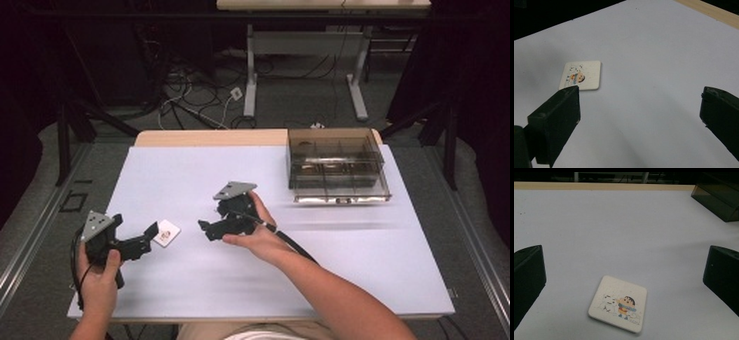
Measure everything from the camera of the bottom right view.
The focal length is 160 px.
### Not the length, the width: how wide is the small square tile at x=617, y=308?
Maybe 5.9 centimetres.

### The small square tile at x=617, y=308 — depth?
Roughly 17.9 centimetres from the viewpoint.

